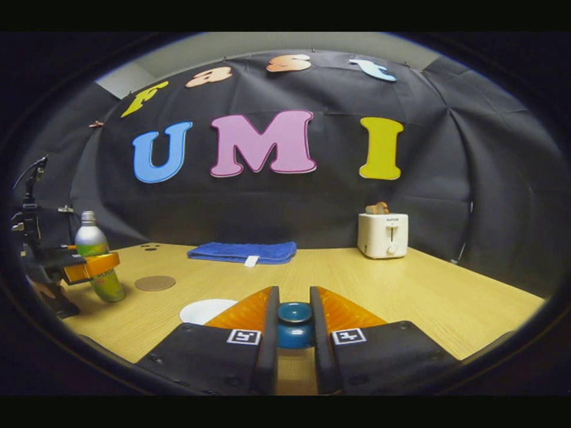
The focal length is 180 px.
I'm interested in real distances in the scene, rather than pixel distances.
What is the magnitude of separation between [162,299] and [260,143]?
576 millimetres

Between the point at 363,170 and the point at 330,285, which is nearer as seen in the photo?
the point at 330,285

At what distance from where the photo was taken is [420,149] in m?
0.511

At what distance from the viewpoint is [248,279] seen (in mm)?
370

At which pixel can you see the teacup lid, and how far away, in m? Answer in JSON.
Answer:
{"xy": [294, 324], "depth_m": 0.091}

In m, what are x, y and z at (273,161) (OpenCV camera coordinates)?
(-0.040, -0.200, 0.585)

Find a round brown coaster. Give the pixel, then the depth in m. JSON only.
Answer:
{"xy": [154, 283], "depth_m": 0.277}

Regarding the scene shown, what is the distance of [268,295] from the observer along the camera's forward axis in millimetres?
123

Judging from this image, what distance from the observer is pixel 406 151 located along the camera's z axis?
1.734 ft

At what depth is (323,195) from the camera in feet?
1.989

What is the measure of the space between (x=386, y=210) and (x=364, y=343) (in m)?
0.554

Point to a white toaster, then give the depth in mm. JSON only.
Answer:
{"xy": [383, 235], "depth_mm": 440}

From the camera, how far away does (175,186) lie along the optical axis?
604 mm

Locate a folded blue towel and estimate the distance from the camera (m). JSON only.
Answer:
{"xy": [241, 251], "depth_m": 0.558}

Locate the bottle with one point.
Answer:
(89, 241)

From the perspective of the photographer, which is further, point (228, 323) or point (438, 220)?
point (438, 220)

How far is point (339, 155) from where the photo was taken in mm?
568

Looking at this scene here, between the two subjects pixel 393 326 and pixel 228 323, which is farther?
pixel 228 323

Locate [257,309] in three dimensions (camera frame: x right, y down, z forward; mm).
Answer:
(-18, 69, 99)

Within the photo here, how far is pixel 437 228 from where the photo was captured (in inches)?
21.04

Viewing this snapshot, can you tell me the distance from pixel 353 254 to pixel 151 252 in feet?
2.416

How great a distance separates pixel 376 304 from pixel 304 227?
1.435 ft
